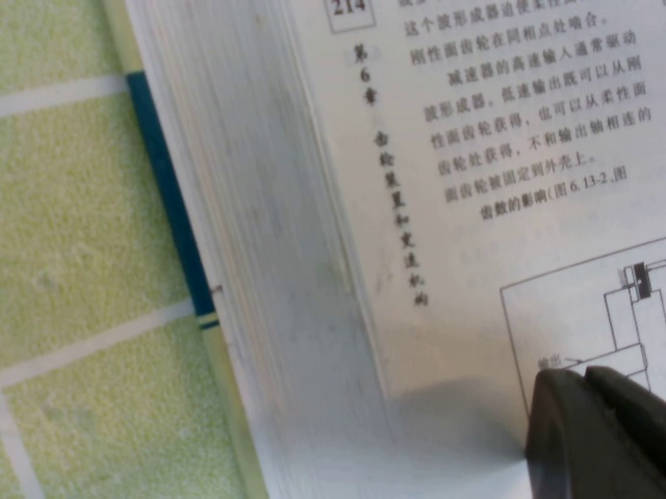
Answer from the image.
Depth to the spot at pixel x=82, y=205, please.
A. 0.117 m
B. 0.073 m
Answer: A.
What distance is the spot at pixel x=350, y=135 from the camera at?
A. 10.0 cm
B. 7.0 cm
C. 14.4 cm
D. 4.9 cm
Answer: C.
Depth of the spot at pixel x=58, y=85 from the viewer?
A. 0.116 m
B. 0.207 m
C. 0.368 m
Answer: A.
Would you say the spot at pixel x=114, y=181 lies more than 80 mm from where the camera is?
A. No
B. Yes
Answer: B.
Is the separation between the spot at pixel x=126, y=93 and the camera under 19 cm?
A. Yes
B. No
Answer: A.
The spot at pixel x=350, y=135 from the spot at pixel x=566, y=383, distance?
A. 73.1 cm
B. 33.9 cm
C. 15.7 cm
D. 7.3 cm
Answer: D.
